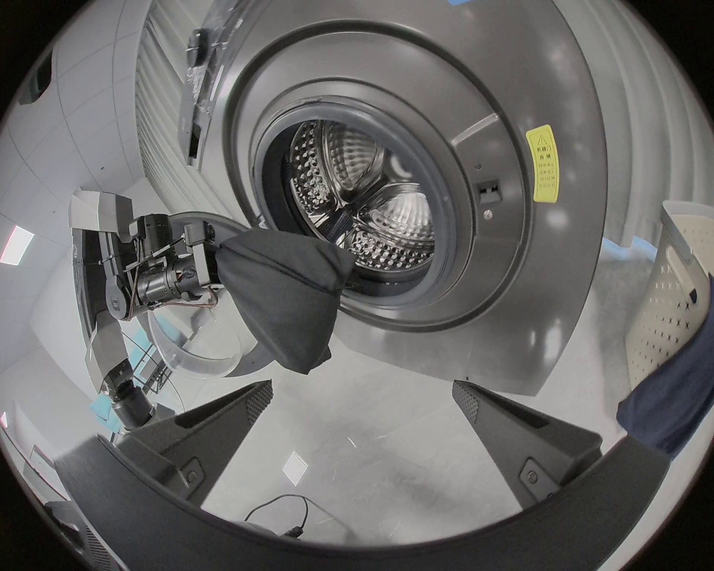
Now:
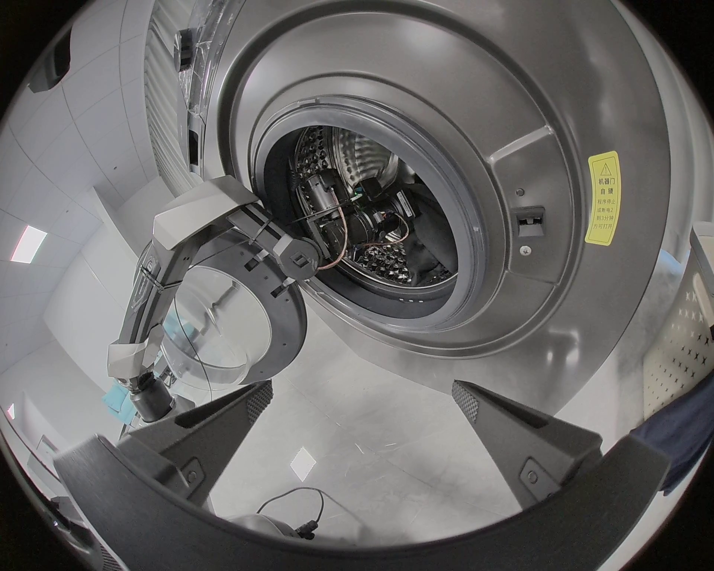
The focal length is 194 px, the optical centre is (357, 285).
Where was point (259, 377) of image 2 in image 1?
[250, 369]
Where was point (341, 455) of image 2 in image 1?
[334, 445]
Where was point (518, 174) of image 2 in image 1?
[475, 152]
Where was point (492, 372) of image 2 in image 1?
[475, 345]
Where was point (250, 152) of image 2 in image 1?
[252, 145]
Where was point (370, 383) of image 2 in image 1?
[360, 373]
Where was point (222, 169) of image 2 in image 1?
[223, 161]
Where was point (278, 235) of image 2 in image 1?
moved
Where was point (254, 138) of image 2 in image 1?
[257, 132]
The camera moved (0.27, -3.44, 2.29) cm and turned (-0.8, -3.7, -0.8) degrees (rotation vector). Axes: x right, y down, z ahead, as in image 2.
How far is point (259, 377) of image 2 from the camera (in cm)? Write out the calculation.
In image 1: (250, 369)
Lens distortion: too large to triangulate
Depth by eye ≈ 47.7 cm
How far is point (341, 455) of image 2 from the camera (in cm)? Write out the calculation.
In image 1: (334, 445)
Lens distortion: too large to triangulate
Depth by eye ≈ 44.1 cm
